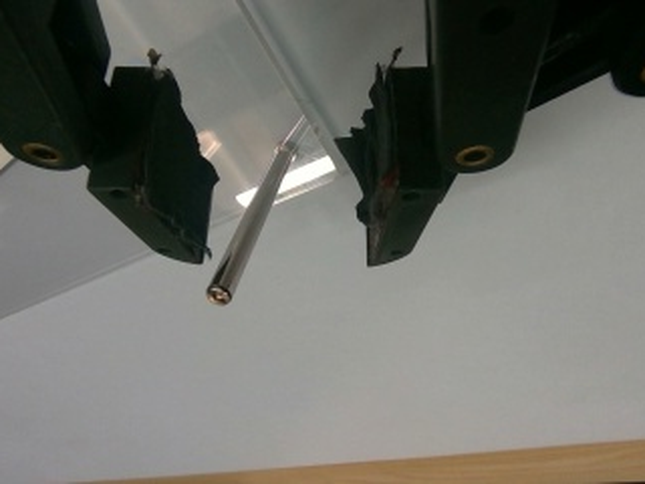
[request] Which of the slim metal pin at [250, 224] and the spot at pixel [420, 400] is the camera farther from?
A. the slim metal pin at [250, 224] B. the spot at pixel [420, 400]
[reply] B
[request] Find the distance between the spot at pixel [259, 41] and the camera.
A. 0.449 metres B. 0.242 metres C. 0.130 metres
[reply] C
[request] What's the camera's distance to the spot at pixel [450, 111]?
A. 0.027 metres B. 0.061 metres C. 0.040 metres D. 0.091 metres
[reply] B
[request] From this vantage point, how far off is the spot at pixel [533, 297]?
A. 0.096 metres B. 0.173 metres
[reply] B
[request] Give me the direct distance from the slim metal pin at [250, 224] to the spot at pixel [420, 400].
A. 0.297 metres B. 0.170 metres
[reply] B
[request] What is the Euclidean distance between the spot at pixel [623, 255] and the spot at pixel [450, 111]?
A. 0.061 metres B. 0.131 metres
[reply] B
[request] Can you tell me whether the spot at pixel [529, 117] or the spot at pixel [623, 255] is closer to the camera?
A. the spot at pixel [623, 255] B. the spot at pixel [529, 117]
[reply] B
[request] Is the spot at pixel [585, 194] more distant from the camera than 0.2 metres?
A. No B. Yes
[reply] A
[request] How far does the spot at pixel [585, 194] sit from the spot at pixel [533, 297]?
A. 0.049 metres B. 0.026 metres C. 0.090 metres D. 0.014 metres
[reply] A
